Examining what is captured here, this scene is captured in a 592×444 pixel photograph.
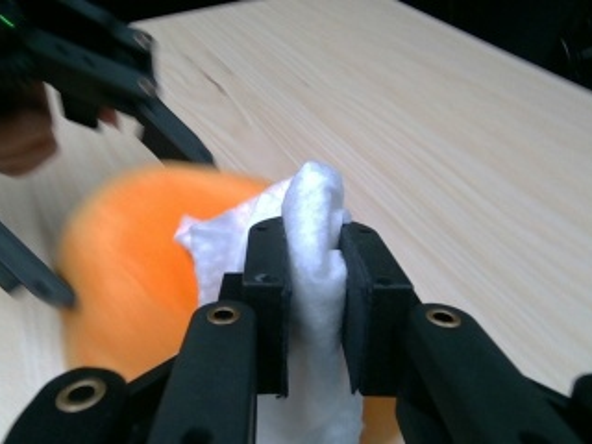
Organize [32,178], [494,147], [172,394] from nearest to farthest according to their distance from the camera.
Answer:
[172,394] → [32,178] → [494,147]

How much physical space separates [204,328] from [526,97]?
459mm

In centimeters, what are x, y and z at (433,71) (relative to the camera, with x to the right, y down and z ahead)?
(14.9, -16.4, 44.6)

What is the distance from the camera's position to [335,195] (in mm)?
98

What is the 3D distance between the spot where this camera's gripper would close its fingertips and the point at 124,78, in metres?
0.105

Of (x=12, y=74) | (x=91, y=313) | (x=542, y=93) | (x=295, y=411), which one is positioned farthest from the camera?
(x=542, y=93)

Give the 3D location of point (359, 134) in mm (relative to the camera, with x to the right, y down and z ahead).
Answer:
(55, -77, 356)

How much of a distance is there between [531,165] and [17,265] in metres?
0.365

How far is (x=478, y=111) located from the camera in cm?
39.5

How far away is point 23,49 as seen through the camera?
0.145 meters

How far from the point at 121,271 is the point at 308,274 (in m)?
0.060

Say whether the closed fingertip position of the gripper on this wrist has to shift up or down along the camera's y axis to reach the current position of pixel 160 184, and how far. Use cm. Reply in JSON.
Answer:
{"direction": "up", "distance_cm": 1.9}

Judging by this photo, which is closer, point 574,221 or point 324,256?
point 324,256

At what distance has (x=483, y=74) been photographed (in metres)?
0.449

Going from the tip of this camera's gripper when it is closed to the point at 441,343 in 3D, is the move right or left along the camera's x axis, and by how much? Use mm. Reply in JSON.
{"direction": "right", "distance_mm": 21}

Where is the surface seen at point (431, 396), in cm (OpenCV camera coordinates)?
(2.1, 2.7, 6.2)

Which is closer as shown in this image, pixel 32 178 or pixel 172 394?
pixel 172 394

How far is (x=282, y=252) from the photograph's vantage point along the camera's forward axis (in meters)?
0.083

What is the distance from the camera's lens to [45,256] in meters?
0.242

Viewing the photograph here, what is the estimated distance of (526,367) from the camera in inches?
8.74

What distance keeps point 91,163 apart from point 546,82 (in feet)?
1.517

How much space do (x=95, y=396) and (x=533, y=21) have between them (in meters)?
1.680

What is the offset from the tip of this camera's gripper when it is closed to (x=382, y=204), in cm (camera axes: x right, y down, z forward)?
(6.1, -1.9, 18.5)

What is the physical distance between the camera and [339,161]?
0.327 metres

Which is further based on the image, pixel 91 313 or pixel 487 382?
pixel 91 313

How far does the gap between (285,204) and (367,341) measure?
0.038 metres

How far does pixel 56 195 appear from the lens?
10.94 inches
